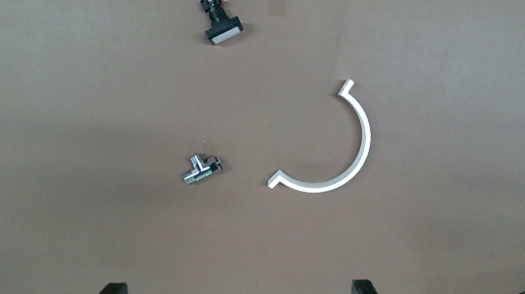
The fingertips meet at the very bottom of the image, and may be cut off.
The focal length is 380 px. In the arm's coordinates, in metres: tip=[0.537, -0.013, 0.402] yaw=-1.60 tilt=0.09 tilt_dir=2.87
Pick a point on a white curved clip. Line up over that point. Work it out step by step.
White curved clip: pixel (311, 187)
Spot straight below the gripper: (264, 140)
Offset right in the image ≈ 0.068 m
Offset up in the image ≈ -0.070 m
Image right, in the arm's axes = (cos(yaw), sin(yaw)) = (cos(-1.60), sin(-1.60)) = (-0.029, -1.000)
Image up, in the arm's axes = (-sin(yaw), cos(yaw)) = (1.000, -0.029)
Move = offset right × image right + offset up × image up = 0.068 × (-0.029, -1.000) + (-0.070) × (1.000, -0.029) = (-0.072, -0.066) m
Goal = tip + move = (0.537, -0.013) + (-0.072, -0.066) = (0.465, -0.079) m
Distance to move = √((-0.072)² + (-0.066)²) = 0.098 m
Lined up before moving (within 0.02 m)? 0.098 ≥ 0.02, so no
